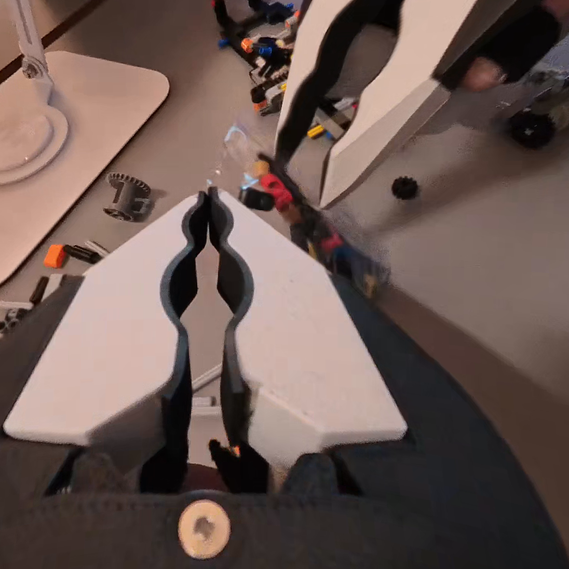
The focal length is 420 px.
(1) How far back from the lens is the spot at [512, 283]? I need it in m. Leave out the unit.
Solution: 0.226
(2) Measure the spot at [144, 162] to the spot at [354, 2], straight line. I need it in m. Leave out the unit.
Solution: 0.172
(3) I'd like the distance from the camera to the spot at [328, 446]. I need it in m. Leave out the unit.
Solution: 0.068
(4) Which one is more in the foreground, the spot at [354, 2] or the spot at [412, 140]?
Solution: spot at [354, 2]
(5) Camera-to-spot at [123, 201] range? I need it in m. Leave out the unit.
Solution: 0.237
